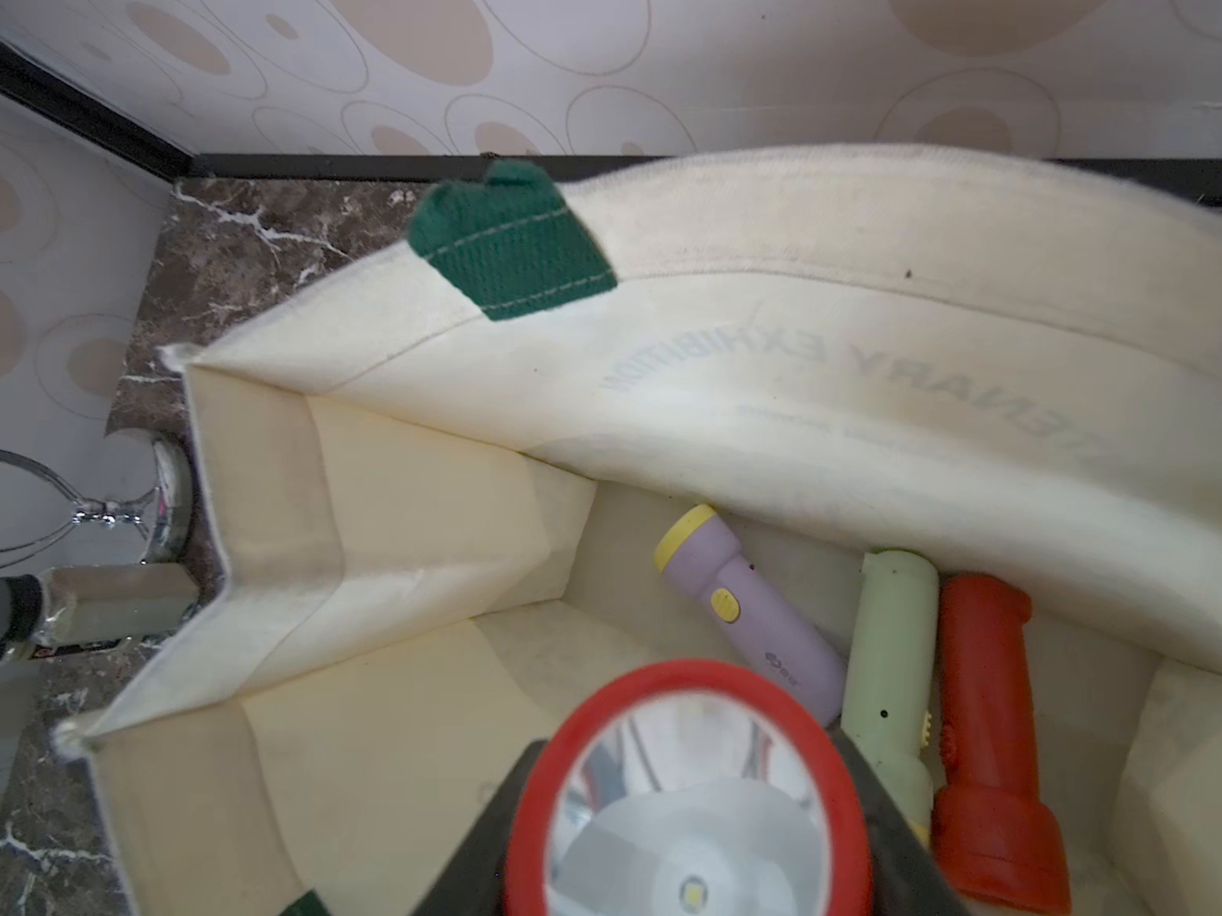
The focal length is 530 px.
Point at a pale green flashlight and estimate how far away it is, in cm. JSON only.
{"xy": [891, 652], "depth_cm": 23.7}
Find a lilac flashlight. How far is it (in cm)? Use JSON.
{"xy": [747, 606], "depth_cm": 26.4}
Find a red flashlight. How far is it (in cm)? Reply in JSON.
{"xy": [989, 750], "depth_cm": 21.5}
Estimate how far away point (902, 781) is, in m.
0.210
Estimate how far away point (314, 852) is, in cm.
14.9
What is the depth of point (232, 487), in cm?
12.4
